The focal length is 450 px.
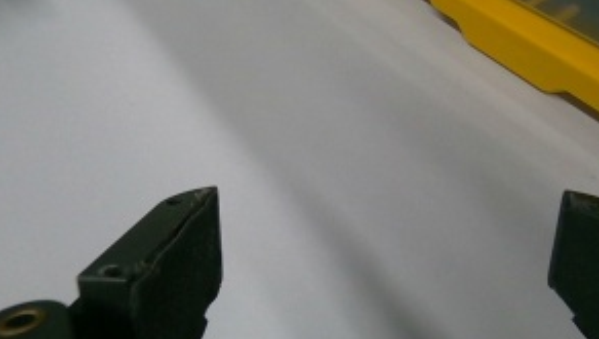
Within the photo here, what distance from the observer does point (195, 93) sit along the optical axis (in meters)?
0.246

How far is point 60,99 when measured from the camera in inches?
10.66

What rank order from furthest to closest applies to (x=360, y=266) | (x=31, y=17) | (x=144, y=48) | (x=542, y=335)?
(x=31, y=17)
(x=144, y=48)
(x=360, y=266)
(x=542, y=335)

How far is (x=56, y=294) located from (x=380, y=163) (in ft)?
0.493

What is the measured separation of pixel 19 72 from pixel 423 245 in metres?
0.270

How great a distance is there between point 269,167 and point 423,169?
0.070 m

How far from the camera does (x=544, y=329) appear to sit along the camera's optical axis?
14.5 cm

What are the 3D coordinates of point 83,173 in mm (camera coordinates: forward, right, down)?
(235, -108, 2)

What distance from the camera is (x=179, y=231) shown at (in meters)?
0.078

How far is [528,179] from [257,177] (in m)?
0.118

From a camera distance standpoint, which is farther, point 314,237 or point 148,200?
point 148,200

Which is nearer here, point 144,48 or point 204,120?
point 204,120

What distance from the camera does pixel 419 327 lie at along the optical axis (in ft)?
0.512

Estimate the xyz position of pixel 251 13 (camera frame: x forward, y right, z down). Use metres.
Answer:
(0.273, -0.028, -0.094)

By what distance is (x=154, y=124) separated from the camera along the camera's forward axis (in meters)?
0.241

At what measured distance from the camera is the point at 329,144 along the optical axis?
0.207 metres

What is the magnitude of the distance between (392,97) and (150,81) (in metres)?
0.138

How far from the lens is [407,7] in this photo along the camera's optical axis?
244mm

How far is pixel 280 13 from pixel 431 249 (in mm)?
168

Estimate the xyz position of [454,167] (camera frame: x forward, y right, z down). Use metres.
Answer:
(0.188, 0.067, -0.001)

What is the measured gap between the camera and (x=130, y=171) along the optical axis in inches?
8.96

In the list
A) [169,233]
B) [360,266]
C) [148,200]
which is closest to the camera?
[169,233]

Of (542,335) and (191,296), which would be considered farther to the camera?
(542,335)
